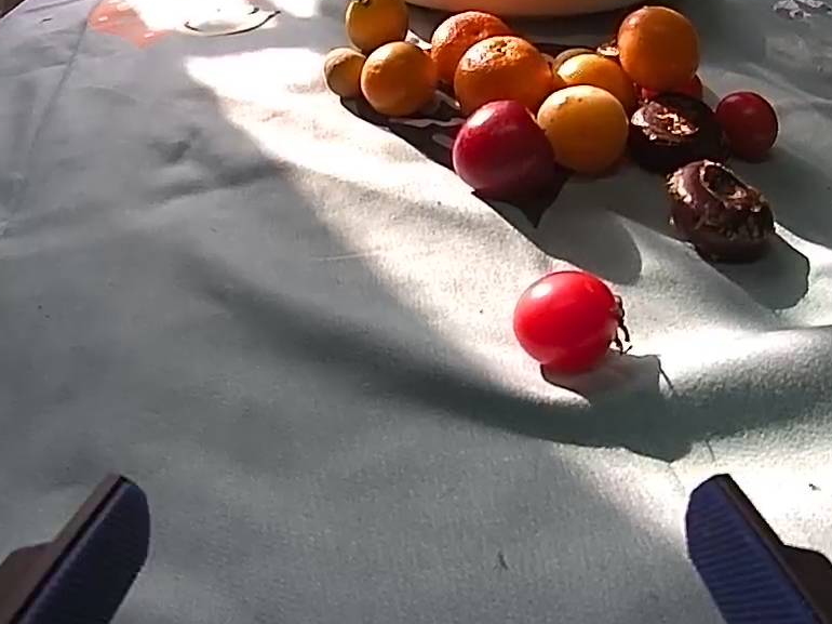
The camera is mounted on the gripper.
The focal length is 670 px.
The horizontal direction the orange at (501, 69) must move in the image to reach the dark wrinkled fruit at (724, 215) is right.
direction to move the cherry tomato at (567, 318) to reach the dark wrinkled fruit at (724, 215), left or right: right
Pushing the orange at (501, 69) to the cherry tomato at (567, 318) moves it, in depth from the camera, closer
